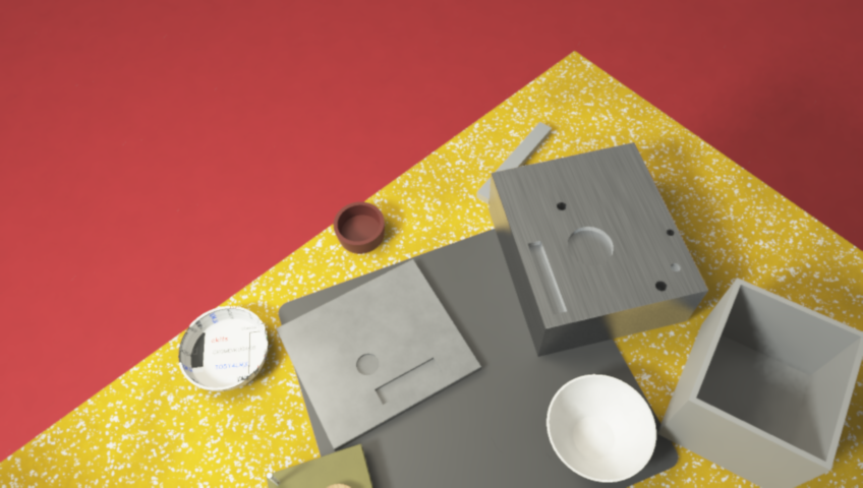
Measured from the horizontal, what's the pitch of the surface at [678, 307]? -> about 90°
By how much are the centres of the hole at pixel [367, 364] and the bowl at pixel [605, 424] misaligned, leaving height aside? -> about 23 cm
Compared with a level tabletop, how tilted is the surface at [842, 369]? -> about 90°
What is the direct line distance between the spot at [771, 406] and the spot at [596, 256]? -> about 22 cm
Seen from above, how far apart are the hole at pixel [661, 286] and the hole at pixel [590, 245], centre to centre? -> about 8 cm
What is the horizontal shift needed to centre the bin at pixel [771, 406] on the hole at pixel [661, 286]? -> about 12 cm
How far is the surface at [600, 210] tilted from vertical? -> about 90°
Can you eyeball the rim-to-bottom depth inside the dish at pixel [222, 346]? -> about 2 cm
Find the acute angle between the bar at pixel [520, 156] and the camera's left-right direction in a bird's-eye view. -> about 52°
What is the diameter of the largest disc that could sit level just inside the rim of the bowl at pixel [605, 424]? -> about 9 cm
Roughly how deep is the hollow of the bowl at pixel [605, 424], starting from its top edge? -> about 4 cm
